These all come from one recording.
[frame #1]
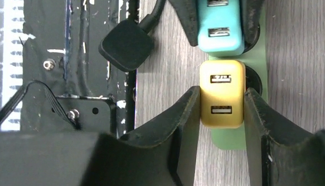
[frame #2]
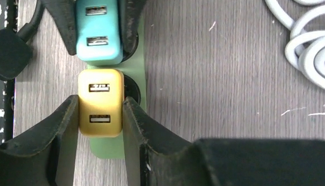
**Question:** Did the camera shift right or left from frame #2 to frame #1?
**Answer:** left

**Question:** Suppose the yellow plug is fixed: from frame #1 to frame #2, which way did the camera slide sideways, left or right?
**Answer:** right

